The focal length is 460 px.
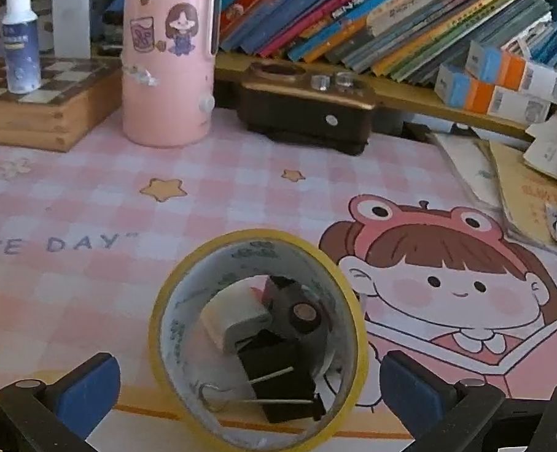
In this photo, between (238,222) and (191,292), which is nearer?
(191,292)

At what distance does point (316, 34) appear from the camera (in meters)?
0.53

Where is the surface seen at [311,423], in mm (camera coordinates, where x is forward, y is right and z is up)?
(197, 16, -91)

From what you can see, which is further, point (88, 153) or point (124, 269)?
point (88, 153)

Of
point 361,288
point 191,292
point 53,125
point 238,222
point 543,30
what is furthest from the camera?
point 543,30

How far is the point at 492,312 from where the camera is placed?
280 millimetres

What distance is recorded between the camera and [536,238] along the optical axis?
14.09 inches

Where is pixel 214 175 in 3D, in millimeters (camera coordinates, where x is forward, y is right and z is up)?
(372, -52, 41)

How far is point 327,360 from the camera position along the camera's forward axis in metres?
0.19

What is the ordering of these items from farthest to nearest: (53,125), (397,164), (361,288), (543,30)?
(543,30) → (397,164) → (53,125) → (361,288)

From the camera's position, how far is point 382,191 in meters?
0.39

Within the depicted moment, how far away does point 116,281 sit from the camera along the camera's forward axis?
0.847 feet

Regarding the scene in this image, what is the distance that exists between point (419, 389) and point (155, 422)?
0.426ft

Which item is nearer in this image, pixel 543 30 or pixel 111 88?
pixel 111 88

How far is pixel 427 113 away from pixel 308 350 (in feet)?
1.29

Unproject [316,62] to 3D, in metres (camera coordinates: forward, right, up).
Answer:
(0.559, 0.050, 0.209)

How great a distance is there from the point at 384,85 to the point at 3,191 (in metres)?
0.43

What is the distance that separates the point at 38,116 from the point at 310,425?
335 millimetres

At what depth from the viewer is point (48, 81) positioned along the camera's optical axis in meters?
0.39

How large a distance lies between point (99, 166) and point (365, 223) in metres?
0.22

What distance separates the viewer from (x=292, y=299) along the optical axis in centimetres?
21.0

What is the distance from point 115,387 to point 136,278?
0.14 metres

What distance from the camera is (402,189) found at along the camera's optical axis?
400 mm
